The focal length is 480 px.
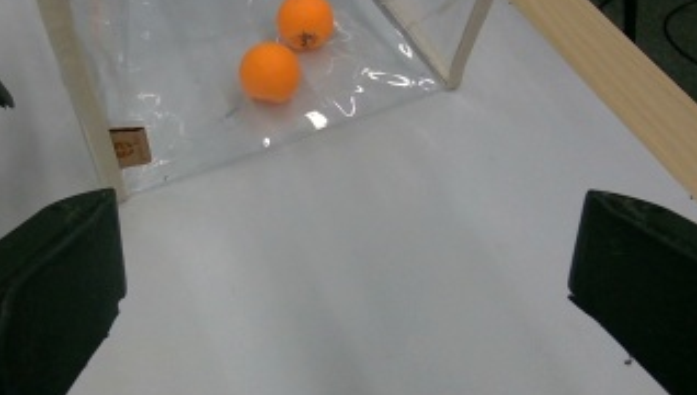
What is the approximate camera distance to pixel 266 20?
1.178 feet

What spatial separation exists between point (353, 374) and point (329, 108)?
0.172m

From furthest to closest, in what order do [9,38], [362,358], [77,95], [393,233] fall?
[9,38] → [393,233] → [362,358] → [77,95]

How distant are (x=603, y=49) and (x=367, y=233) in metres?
0.292

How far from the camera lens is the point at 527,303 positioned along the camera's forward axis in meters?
0.286

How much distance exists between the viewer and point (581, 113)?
36.0 cm

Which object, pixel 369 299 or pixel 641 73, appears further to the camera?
pixel 641 73

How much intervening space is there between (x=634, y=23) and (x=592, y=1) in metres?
0.128

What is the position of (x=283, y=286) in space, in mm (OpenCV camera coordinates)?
(-37, 50, 268)

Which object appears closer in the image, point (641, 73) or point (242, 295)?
point (242, 295)

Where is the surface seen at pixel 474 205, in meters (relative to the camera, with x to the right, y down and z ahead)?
(0.079, 0.005, 0.311)

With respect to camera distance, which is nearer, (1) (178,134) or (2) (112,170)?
(2) (112,170)

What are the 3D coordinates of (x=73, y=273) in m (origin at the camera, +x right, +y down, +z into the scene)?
(-0.040, 0.011, 0.066)

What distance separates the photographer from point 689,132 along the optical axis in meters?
0.392

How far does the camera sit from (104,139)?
0.228 m

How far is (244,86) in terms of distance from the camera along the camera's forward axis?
30.7 cm

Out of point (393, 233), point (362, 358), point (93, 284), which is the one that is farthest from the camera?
point (393, 233)

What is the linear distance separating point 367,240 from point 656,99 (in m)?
0.285

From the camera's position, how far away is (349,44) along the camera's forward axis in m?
0.360

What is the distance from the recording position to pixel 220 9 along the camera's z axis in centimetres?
35.8

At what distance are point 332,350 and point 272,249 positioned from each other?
65 millimetres

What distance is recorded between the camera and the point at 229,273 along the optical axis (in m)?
0.266

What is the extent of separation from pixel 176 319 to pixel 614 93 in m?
0.374
